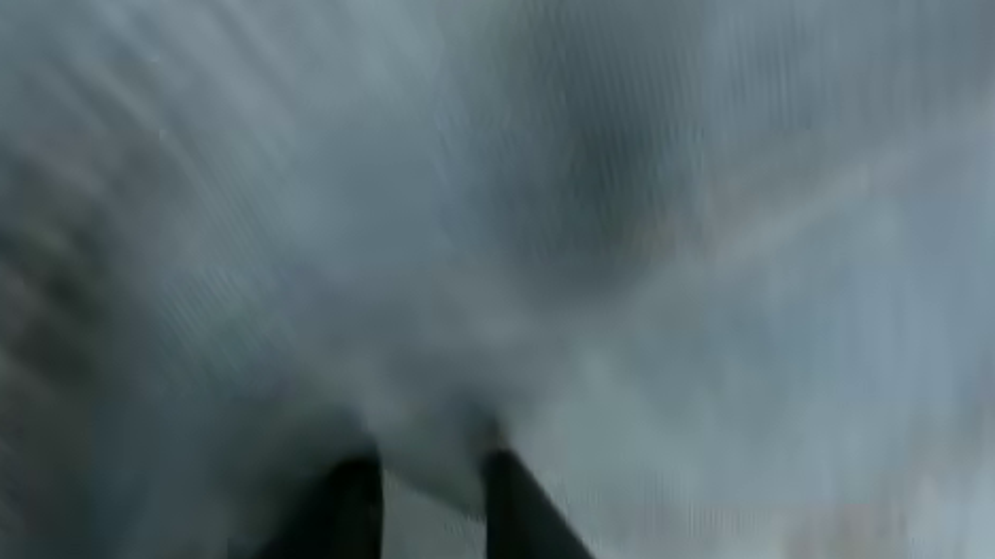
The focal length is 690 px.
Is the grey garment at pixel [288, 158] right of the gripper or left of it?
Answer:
left
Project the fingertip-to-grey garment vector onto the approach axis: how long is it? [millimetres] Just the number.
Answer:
11
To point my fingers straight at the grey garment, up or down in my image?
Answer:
up
